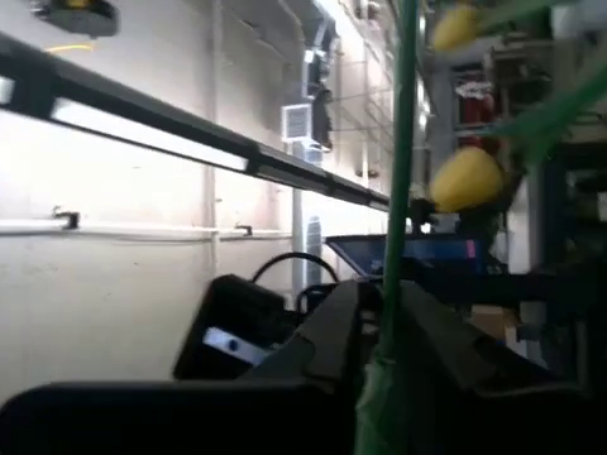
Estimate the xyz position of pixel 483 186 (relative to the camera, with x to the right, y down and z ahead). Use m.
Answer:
(0.113, -0.026, 0.246)

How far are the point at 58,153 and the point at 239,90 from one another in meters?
1.724

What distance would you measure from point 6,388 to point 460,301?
2317 millimetres

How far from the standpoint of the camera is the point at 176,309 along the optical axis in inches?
120.15

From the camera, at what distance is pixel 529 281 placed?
1.890 feet

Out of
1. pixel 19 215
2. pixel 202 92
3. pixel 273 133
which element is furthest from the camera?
pixel 273 133

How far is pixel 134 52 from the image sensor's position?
2.648 metres

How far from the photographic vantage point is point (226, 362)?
0.219 meters

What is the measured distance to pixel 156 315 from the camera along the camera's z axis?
2.885 meters

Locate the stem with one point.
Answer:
(400, 151)

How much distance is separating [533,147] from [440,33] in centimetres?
16.0

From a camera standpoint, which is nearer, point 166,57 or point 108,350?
point 108,350

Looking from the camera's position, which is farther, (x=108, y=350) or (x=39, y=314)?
(x=108, y=350)

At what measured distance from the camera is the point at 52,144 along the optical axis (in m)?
2.298

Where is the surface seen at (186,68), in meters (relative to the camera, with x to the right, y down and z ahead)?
(-0.847, -1.161, 3.069)

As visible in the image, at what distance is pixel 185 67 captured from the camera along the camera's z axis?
3056 mm

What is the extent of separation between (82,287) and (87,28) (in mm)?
1420

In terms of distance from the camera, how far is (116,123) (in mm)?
1532
